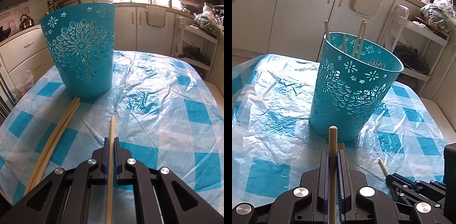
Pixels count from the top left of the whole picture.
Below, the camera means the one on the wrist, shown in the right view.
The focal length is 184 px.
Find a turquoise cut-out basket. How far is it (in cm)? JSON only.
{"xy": [354, 91], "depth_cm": 24.8}
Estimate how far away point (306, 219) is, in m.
0.065
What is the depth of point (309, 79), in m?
0.455
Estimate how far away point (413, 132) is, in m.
0.408
